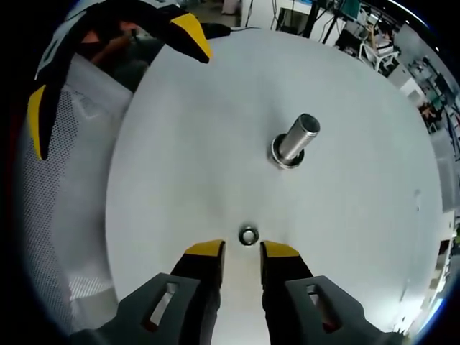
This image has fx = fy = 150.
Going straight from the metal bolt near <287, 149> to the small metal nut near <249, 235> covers 0.086 metres.
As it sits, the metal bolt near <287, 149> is 0.066 metres tall.
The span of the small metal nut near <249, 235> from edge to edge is 0.019 metres.
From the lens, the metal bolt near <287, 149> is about 0.127 metres away.
